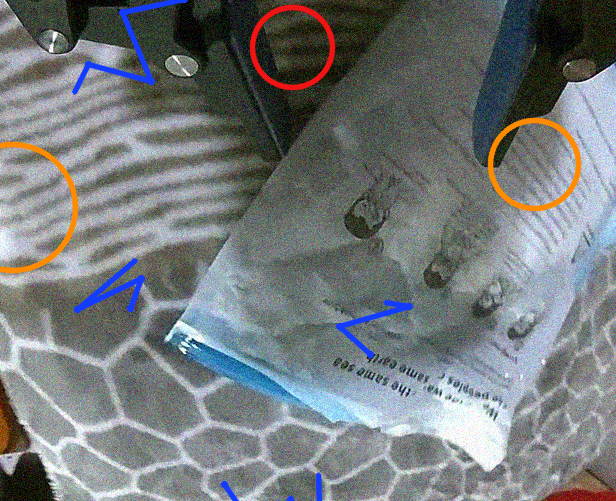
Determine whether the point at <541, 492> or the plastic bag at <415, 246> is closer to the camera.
the plastic bag at <415, 246>
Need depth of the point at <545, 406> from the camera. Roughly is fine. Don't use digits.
two hundred twenty-five millimetres
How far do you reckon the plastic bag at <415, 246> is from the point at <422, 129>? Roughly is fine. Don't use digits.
thirty-eight millimetres
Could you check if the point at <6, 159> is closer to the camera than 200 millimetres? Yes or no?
yes
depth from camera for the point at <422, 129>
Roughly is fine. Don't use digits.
one hundred thirty-five millimetres
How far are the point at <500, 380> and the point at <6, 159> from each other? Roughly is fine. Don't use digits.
one hundred ninety-nine millimetres
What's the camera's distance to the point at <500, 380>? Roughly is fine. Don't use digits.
one hundred seventy-six millimetres
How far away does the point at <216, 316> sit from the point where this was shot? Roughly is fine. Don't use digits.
one hundred thirty-seven millimetres
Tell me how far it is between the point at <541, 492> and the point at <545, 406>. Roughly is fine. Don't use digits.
ninety-four millimetres
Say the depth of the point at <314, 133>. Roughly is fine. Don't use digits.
one hundred thirty-one millimetres
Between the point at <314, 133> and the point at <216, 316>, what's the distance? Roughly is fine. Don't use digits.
sixty-two millimetres
